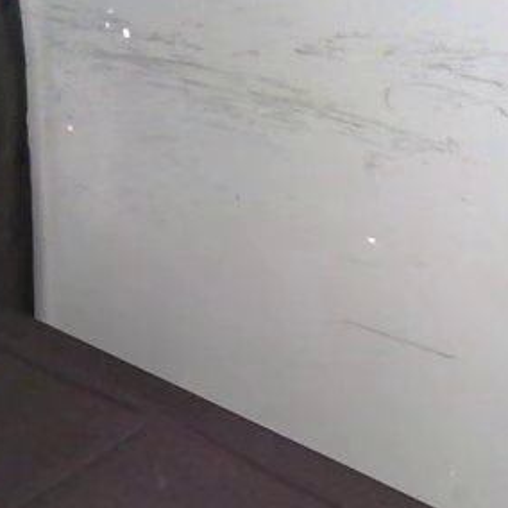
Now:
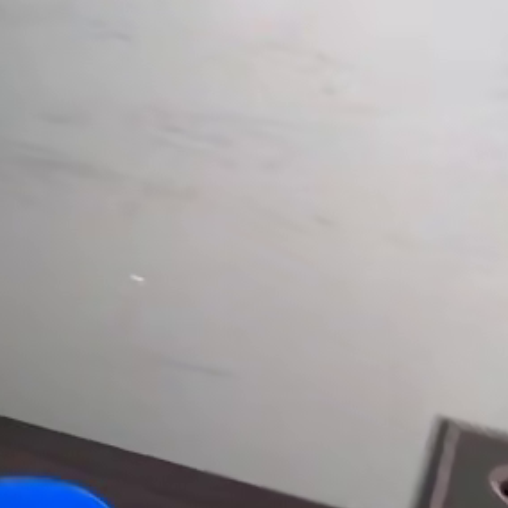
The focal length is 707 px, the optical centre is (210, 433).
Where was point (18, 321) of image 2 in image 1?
[236, 272]
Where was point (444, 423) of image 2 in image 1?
out of view
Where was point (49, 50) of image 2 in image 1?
out of view
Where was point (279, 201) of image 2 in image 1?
out of view
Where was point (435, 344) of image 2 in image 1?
out of view
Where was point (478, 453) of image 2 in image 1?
out of view
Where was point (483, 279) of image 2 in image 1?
out of view
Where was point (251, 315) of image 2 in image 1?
[501, 296]
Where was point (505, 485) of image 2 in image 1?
out of view
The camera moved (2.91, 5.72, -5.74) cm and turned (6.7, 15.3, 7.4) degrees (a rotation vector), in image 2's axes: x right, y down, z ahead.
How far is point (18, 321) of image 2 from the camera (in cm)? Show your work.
Same point in image 1: (236, 272)
Lens distortion: small
Without the rotation = (236, 272) rotated by (-6.7, -15.3, -7.4) degrees = (30, 364)
Disparity in y = 364 - 321 = 43 px
Pixels from centre = 364 - 433 = -69 px
Depth = (focal length * move down - pixels from centre * move ahead) / disparity = (707 * 5.72 - (-69) * (-5.74)) / 43 = (4044.04 - 396.06) / 43 = 3647.98 / 43 = 84.8 cm
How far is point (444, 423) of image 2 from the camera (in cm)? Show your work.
Same point in image 1: out of view, so can't triangulate
Depth: about 37.3 cm
